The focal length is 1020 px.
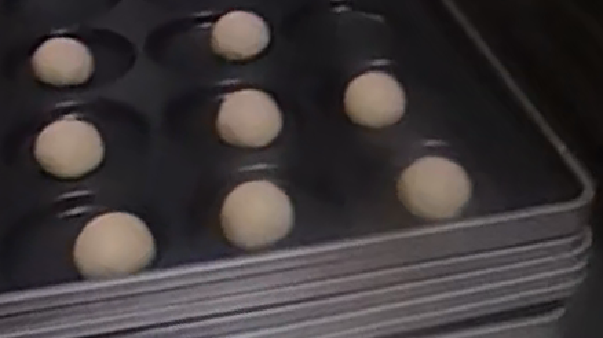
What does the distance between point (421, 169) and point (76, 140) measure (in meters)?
0.24

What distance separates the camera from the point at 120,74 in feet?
2.74

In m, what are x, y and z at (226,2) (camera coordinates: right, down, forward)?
(-0.068, -0.152, 0.926)

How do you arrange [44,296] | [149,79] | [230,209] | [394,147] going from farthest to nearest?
[149,79]
[394,147]
[230,209]
[44,296]

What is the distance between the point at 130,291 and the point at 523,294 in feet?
0.83

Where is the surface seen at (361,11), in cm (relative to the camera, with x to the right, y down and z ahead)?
(5.2, -13.7, 88.7)

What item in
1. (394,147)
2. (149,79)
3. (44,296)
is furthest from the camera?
(149,79)

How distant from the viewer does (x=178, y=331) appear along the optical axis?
0.61 metres

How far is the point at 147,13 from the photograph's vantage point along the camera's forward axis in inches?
35.58

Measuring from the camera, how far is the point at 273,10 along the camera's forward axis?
2.933 feet

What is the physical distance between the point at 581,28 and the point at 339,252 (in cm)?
36.0

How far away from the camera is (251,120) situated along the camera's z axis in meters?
0.75

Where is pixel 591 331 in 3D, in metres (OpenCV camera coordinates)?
(0.247, 0.139, 0.878)

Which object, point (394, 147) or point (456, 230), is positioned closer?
point (456, 230)

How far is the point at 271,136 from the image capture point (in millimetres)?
747

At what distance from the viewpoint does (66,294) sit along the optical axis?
57.6 centimetres

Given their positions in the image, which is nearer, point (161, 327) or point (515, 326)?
point (161, 327)

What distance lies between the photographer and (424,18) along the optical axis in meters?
0.85

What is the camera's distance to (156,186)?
0.72m

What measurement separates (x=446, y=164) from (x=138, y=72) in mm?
286

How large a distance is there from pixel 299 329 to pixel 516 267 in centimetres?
14.2

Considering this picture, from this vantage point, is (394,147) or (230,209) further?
(394,147)

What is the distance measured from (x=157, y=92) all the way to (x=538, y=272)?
0.33m
